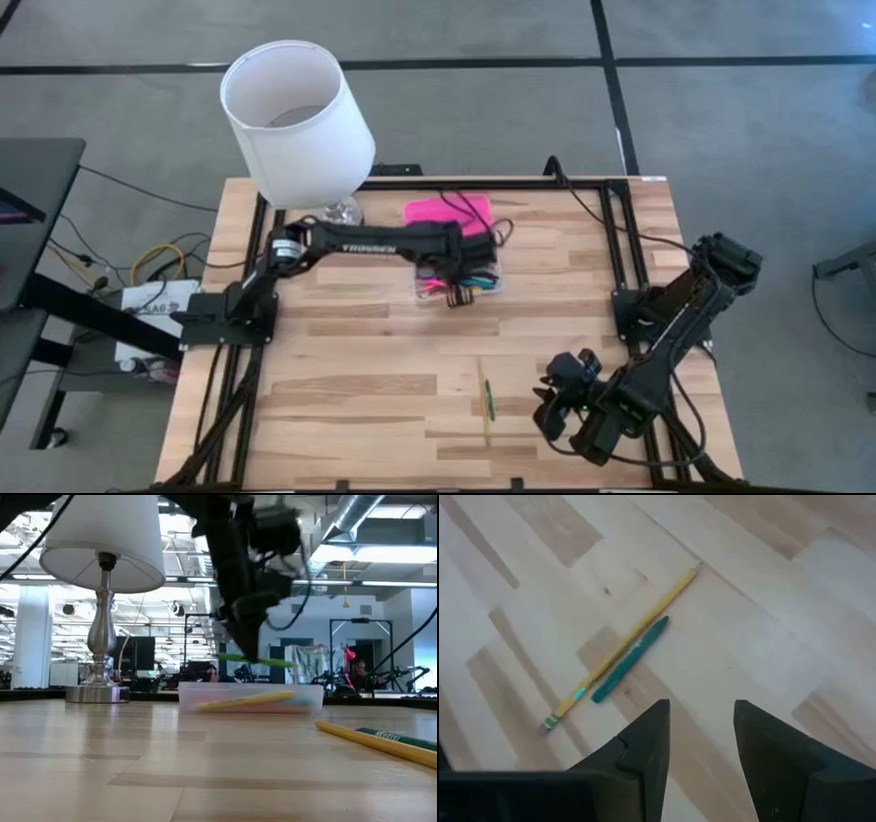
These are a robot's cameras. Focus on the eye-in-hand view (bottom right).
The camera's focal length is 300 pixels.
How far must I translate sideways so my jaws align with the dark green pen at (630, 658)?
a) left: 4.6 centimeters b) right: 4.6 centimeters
a
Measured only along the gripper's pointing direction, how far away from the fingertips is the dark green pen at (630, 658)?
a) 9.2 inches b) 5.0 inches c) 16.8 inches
b
